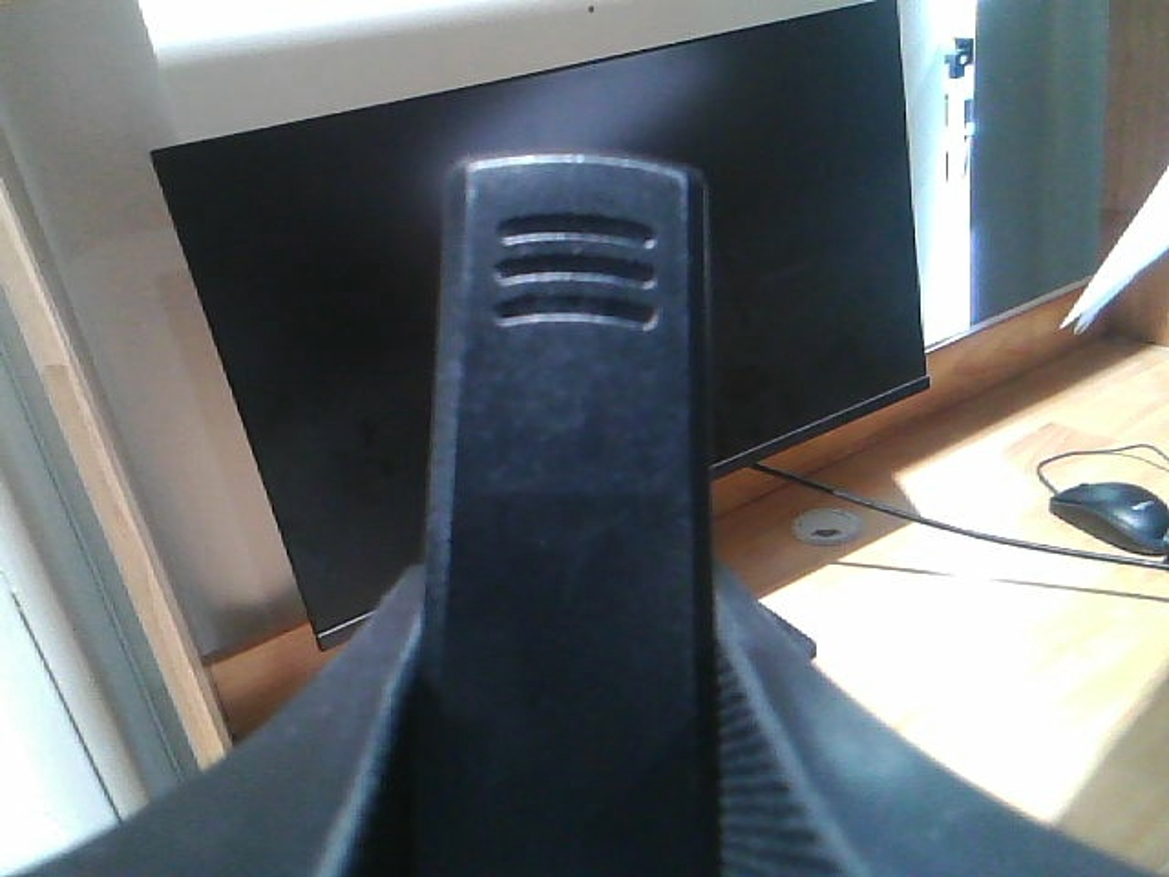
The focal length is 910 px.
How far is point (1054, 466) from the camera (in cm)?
91.9
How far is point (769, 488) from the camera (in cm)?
96.1
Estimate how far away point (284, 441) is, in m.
0.596
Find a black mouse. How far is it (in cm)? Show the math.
Position in the image: (1126, 516)
Endpoints: (1104, 540), (1123, 483)
Apparent size = sqrt((1123 - 1104)**2 + (540 - 483)**2) = 60 px
Actual size ~ 5.5 cm
Distance = focal length * actual size / apparent size = 910 * 5.5 / 60 = 83.4 cm
